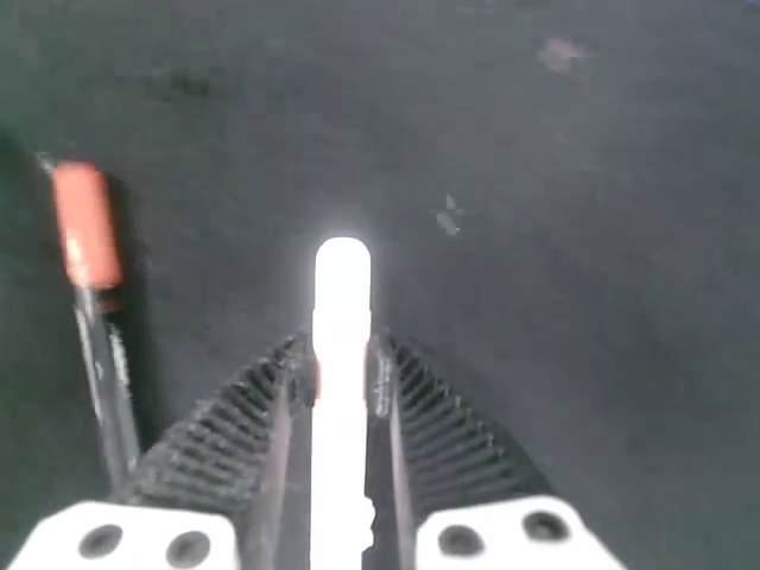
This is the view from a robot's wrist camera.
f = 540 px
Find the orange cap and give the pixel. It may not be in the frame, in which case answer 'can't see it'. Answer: 87,238
